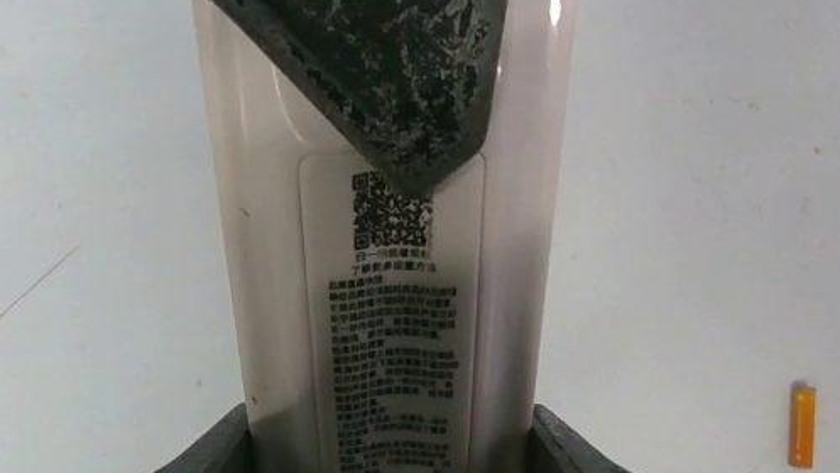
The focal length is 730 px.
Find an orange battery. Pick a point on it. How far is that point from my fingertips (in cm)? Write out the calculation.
Where the fingertips would meet: pixel (393, 416), depth: about 14.9 cm
Orange battery: pixel (805, 396), depth: about 38.2 cm
Ahead = object depth - fingertip depth = 38.2 - 14.9 = 23.3 cm
Right of the fingertips: about 21.7 cm
Down from the fingertips: about 1.7 cm
Distance = sqrt(ahead^2 + right^2 + down^2) = sqrt(23.3^2 + 21.7^2 + 1.7^2) = 31.9 cm
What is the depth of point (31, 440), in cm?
30.2
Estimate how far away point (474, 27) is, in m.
0.076
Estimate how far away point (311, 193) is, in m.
0.095
